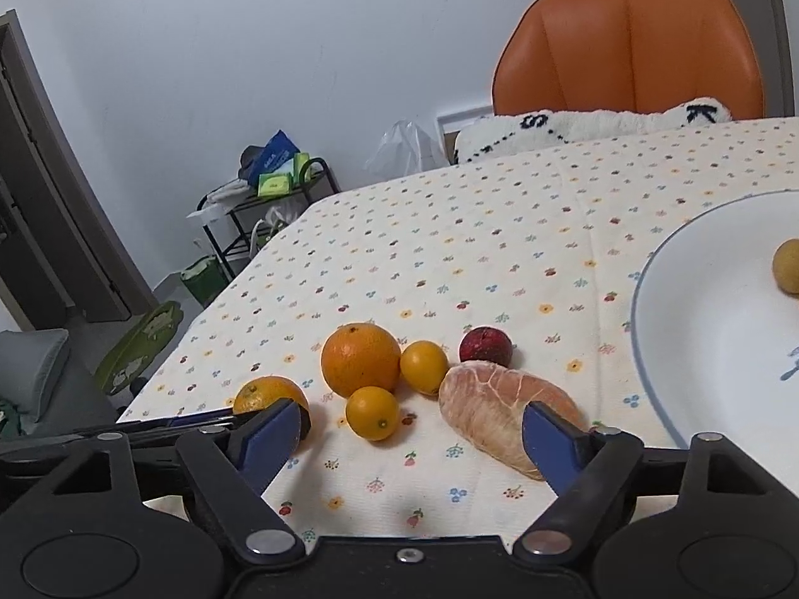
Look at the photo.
To fit around the small orange near (373,411), the fingers should spread 2.5 cm.
Going straight from the plate near (730,357) to the small orange near (373,411) covers 16.3 cm.
A string stretched from the red fruit near (485,343) to the peeled segment near (482,396) would measure 3.2 cm.
